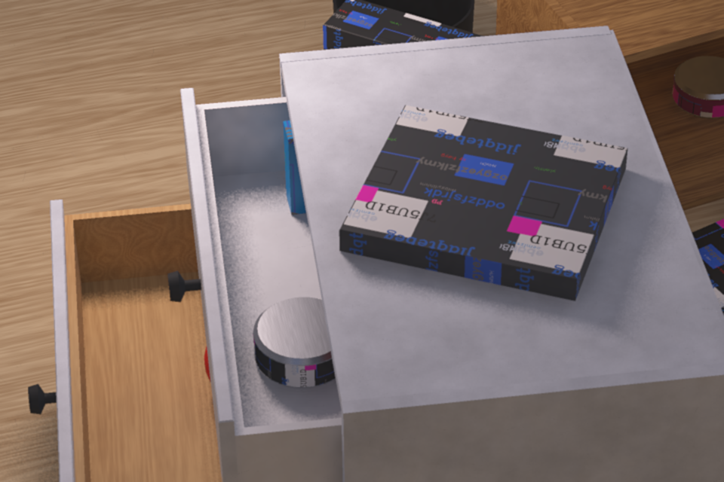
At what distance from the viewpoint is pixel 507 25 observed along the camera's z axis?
7.792 feet

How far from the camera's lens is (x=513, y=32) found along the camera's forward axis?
236.2 cm

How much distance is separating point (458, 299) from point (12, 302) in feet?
2.338

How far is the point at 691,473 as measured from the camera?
5.633 ft

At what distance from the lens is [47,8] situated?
2686 mm

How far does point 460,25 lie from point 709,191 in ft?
1.170

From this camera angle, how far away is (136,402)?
196.0 cm

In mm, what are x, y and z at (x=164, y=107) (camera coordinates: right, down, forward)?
(-236, -160, 2526)

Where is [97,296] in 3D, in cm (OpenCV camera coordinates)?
(-25.9, 5.4, 207.2)

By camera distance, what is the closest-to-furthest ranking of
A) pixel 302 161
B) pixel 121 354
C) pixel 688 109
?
pixel 302 161 < pixel 121 354 < pixel 688 109

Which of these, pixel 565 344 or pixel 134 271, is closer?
pixel 565 344

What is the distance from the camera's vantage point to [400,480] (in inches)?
65.99

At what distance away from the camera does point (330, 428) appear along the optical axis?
1.658 meters

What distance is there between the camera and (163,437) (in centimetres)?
192.6

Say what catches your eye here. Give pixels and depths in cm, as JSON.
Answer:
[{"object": "can", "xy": [294, 343], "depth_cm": 179.5}]

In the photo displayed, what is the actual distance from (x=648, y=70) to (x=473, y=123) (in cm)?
74.5

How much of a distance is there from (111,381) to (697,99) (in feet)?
2.769

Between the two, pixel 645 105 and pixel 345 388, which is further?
pixel 645 105
